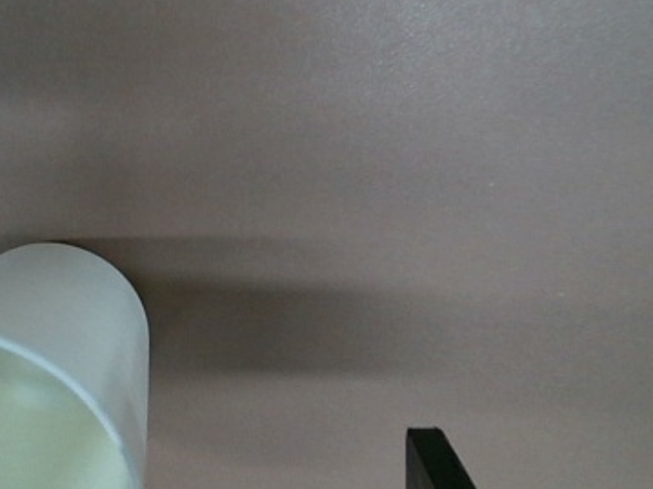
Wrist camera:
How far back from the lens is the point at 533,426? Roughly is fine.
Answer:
231 millimetres from the camera.
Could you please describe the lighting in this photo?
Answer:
Rather dim, with soft shadows
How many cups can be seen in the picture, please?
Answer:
Just one
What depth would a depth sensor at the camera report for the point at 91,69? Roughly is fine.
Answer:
The point at 91,69 sits about 184 millimetres away.
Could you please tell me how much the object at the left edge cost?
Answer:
The photo can't show its price
